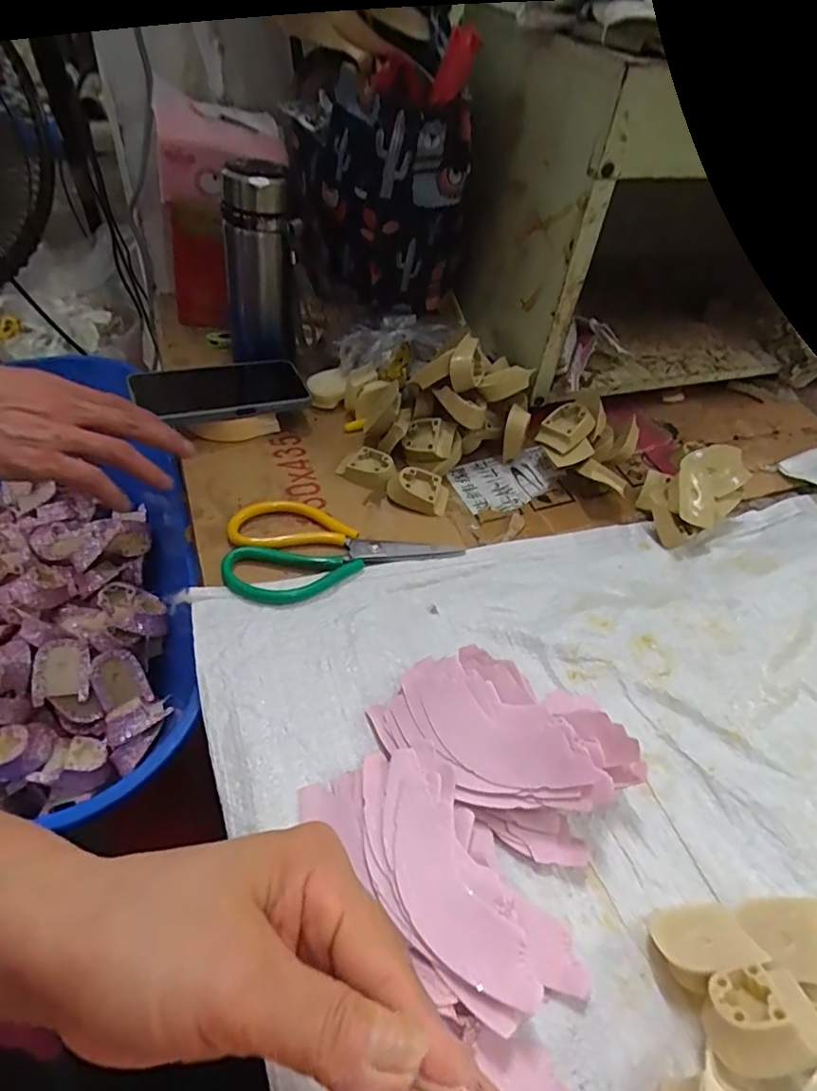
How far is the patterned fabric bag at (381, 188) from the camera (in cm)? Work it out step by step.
Opposite edges: (390, 55), (375, 310)
Physical span ~ 25.1 cm
Span in pixels = sqrt((390 - 375)**2 + (310 - 55)**2) = 255 px
Focal length ~ 570 px
Distance from the camera = focal length * physical span / span in pixels = 570 * 25.1 / 255 = 56.1 cm
